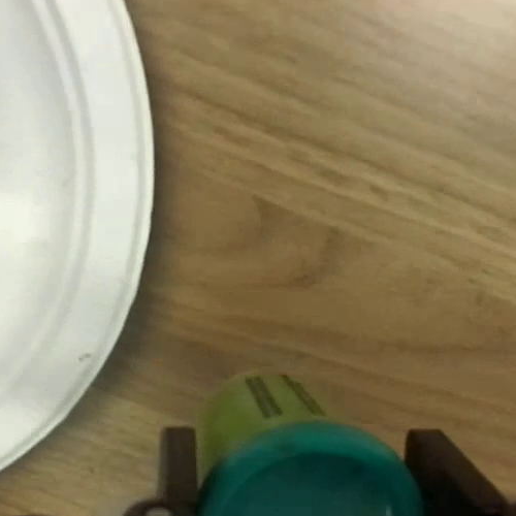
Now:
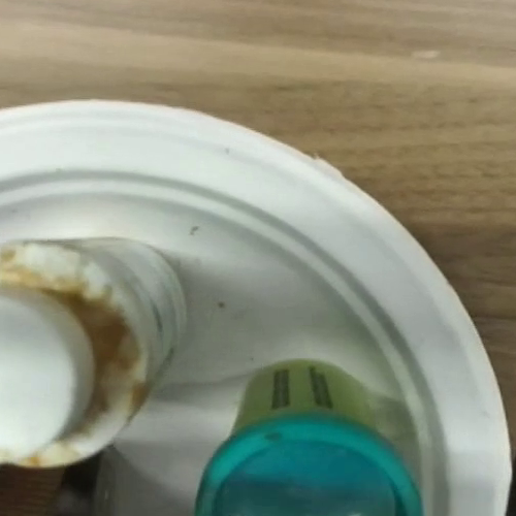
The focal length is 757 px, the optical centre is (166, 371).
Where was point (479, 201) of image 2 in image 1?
out of view
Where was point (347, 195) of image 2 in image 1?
out of view
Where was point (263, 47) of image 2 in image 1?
out of view
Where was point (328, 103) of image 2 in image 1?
out of view
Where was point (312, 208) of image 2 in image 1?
out of view
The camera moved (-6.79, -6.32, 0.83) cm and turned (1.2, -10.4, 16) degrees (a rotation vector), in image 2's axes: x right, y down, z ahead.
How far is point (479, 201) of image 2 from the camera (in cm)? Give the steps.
In image 1: out of view, so can't triangulate
Depth ≈ 19.2 cm
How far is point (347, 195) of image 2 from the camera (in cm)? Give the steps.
In image 1: out of view, so can't triangulate
Depth ≈ 17.6 cm
